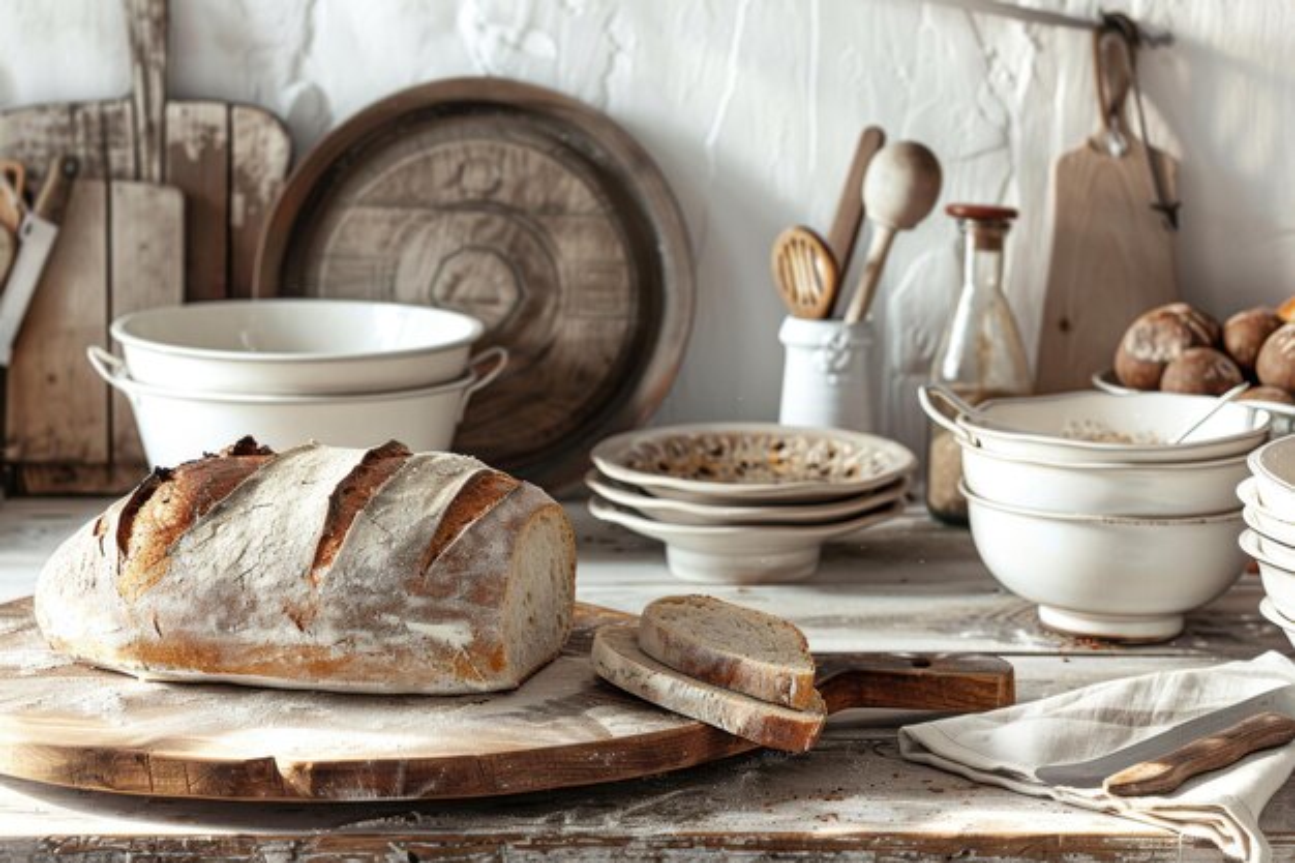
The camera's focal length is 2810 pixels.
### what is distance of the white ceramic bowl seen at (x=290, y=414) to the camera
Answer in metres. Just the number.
1.76

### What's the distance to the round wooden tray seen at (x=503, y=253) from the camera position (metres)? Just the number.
2.01

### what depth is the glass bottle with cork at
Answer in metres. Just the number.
1.91

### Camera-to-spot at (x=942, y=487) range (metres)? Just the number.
1.95

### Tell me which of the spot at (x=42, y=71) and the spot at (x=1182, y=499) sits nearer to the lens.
spot at (x=1182, y=499)

